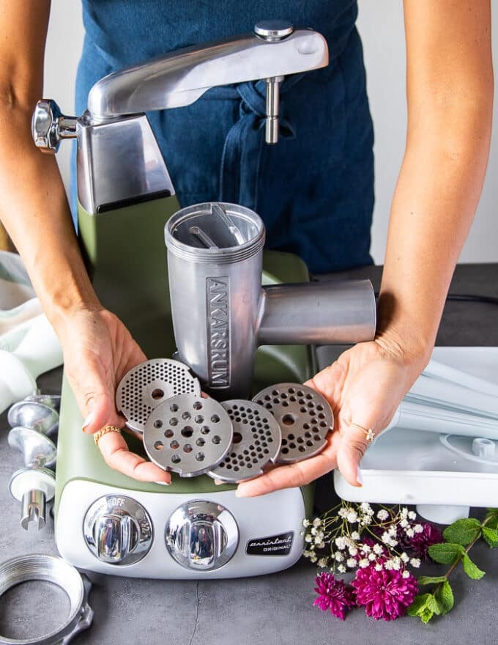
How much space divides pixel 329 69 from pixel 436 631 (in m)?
0.66

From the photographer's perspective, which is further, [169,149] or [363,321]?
[169,149]

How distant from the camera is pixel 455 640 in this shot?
2.10ft

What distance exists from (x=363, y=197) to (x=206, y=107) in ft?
0.92

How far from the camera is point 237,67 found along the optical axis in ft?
2.02

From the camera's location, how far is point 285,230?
1.04 metres

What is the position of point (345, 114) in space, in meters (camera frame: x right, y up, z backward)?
(0.13, 0.27, -0.99)

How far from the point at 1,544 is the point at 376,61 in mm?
1413

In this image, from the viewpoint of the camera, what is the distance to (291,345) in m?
0.79

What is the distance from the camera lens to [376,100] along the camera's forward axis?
5.96ft

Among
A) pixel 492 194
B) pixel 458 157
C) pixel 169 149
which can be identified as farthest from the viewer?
pixel 492 194

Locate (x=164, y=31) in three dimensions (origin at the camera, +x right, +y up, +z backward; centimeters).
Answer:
(-10, 33, -85)

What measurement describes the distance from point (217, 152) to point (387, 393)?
1.34 ft

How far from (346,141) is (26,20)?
438 millimetres

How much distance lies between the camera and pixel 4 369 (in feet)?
2.86

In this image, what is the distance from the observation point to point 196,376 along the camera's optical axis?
0.71 metres

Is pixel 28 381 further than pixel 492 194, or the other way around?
pixel 492 194

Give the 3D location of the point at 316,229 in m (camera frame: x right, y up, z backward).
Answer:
(0.09, 0.13, -1.04)

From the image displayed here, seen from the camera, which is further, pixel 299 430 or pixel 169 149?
pixel 169 149

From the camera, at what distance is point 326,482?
0.79 meters

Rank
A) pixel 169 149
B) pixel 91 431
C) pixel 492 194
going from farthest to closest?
pixel 492 194 → pixel 169 149 → pixel 91 431

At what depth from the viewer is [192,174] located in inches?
37.9

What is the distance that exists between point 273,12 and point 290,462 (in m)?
0.51
